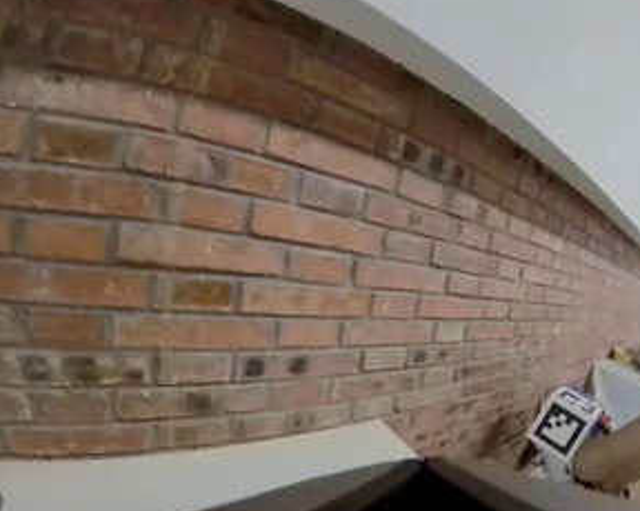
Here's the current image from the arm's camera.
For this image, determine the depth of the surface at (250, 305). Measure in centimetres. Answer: 53.0
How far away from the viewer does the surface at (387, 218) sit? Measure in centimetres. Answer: 60.9
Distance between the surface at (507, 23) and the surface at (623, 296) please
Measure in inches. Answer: 69.4
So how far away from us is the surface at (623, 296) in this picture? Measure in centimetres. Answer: 135.8
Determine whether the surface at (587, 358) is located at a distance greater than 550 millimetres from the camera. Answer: yes
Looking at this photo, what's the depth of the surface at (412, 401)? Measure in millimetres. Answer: 730
